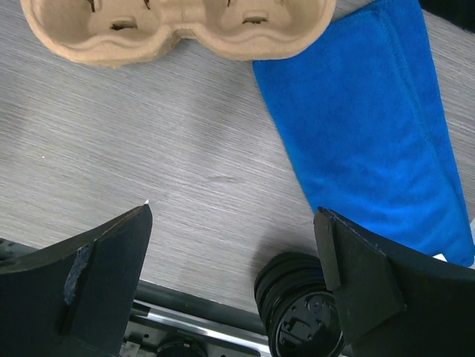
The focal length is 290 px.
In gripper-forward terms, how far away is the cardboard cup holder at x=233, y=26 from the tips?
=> 161 millimetres
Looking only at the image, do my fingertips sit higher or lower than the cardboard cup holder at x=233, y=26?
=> lower
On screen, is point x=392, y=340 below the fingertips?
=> yes
